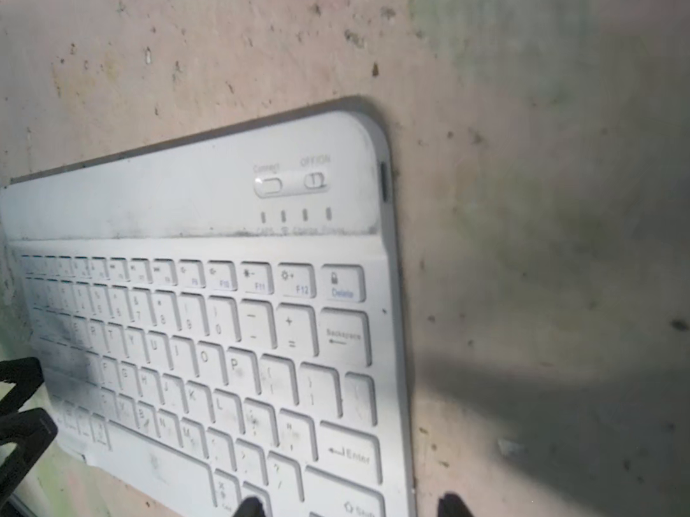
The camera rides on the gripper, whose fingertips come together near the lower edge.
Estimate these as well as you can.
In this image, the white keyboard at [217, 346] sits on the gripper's left.
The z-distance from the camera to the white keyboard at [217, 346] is 0.160 metres.
